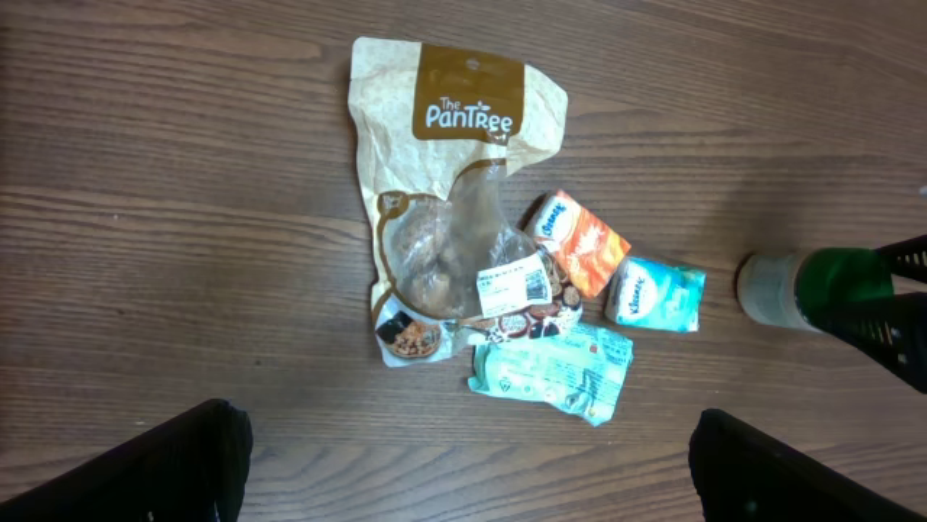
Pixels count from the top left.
### If this image loads line by line from the top down, which of the light-green packet seen at (565, 370) or the orange packet seen at (587, 248) appears on screen first?
the orange packet

### If someone wants the gripper to touch the orange packet seen at (587, 248), which way, left or right, should they move it in the camera's view?
right

